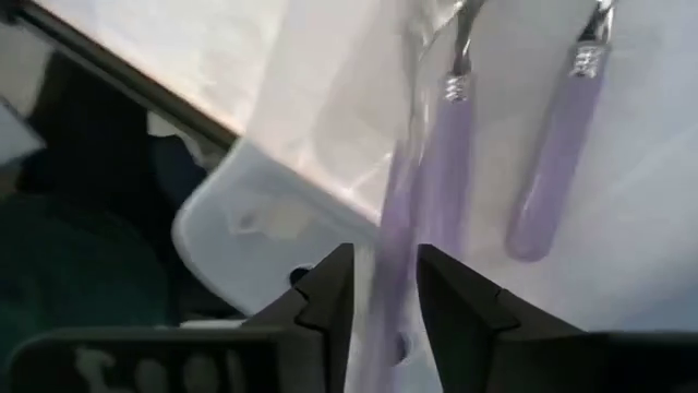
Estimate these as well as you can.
Operator: How should I move, left or right, to get my gripper in line with the lilac-handled spoon at (539, 211)?
Robot: right
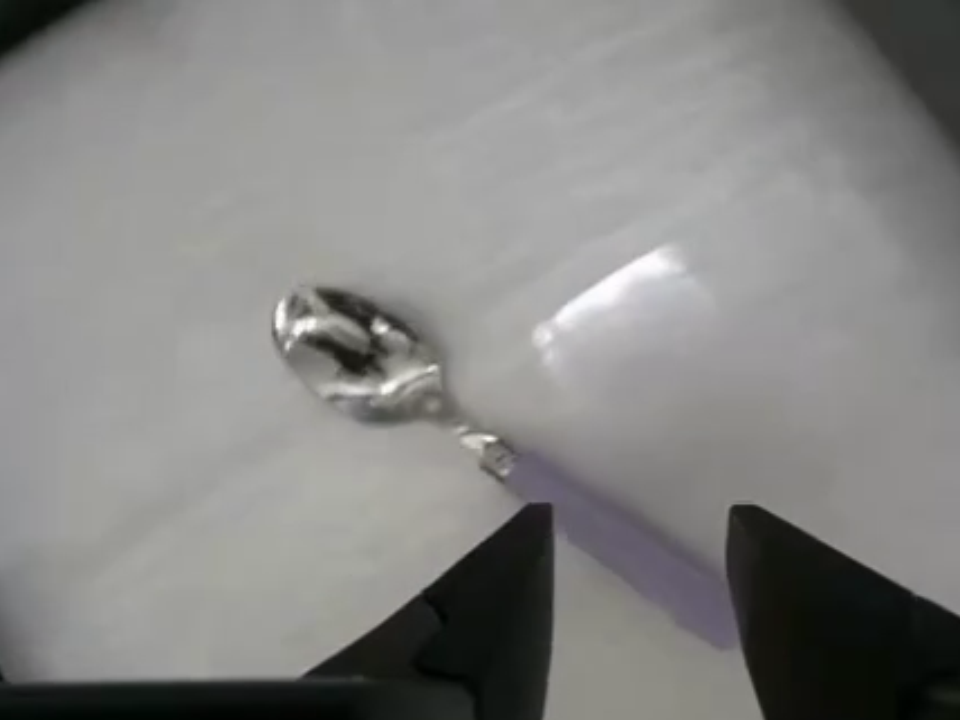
Operator: How should I move, left or right, to get my gripper in line with the silver spoon at (371, 368)?
Robot: left
